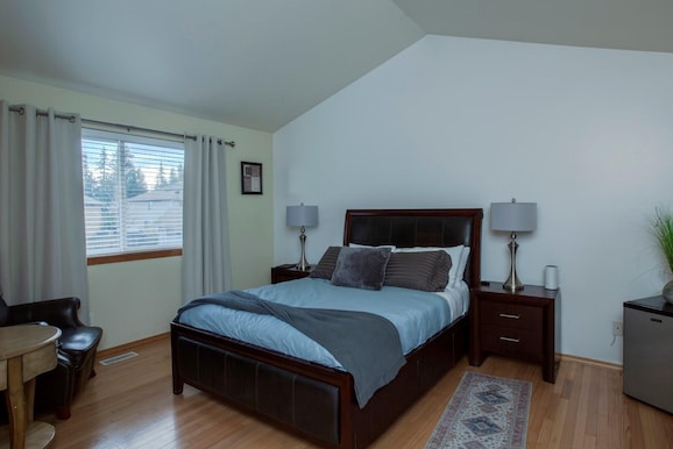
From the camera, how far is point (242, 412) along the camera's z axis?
2.53 meters

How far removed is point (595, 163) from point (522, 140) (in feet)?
1.97

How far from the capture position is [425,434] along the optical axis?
7.33ft

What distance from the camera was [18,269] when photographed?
2.96m

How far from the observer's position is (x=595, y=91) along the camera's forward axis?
308 centimetres

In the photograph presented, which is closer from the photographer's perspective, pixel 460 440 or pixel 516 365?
pixel 460 440

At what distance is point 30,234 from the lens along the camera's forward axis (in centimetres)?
298

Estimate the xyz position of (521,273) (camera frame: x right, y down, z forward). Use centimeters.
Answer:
(166, 45, 347)

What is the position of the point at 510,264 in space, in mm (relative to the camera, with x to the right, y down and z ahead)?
(1555, 360, 3452)

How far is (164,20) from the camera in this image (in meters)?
2.79

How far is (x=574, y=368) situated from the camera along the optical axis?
3.10 metres

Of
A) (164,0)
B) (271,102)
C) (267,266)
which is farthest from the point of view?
(267,266)

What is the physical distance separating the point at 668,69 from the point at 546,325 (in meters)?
2.05

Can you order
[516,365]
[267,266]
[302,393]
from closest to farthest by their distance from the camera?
1. [302,393]
2. [516,365]
3. [267,266]

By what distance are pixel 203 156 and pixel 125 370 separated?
7.10ft

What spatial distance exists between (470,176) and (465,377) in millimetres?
1811

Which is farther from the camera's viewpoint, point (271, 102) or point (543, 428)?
point (271, 102)

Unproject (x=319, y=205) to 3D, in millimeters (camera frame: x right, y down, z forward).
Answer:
(-206, -232, 4772)

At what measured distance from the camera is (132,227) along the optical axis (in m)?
3.79

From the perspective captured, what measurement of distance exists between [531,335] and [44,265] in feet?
12.5

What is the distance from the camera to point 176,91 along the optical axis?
3.64m

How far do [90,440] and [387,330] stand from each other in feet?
5.98

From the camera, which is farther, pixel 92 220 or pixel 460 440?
pixel 92 220
